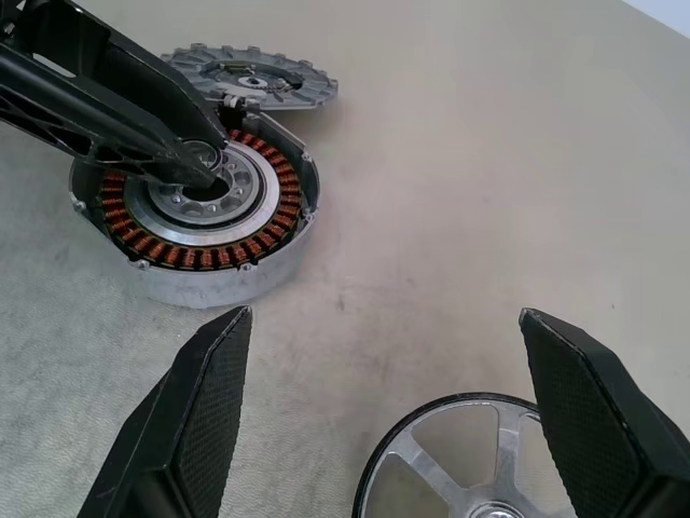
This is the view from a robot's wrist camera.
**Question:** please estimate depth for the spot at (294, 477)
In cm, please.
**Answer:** 13.4 centimeters

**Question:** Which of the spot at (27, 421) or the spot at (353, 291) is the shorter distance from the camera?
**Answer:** The spot at (27, 421)

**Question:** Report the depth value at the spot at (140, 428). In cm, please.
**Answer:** 6.5 centimeters

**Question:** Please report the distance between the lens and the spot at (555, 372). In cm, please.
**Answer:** 8.9 centimeters

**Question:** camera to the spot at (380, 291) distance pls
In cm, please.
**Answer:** 18.1 centimeters

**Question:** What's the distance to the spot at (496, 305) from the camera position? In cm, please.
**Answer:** 18.9 centimeters

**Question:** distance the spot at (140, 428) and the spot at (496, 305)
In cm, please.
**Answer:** 15.8 centimeters

